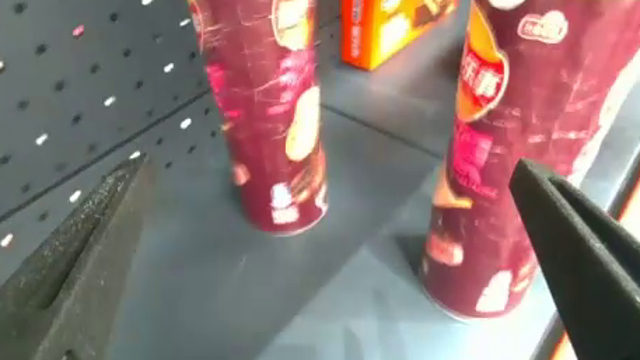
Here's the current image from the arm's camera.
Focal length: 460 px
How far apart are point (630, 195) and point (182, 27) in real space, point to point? About 0.359 meters, straight-line.
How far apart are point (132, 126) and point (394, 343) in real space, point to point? About 0.238 meters, straight-line.
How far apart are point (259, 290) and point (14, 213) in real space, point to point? About 0.168 meters, straight-line.
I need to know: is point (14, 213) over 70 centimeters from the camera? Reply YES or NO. NO
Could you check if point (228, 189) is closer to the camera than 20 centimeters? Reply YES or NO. NO
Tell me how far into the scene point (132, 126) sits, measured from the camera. Looks like 0.336 meters.
